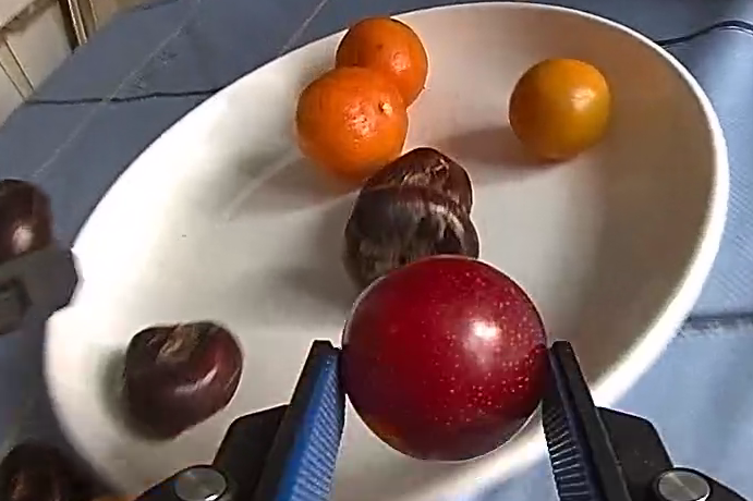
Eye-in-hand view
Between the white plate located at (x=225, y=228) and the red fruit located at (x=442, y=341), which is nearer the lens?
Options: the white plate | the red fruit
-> the red fruit
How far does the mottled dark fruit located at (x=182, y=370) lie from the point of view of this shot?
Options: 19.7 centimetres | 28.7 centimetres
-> 19.7 centimetres
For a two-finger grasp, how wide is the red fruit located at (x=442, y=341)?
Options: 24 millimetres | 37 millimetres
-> 37 millimetres
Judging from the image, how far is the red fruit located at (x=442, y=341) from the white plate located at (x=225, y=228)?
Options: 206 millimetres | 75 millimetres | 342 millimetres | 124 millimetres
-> 206 millimetres
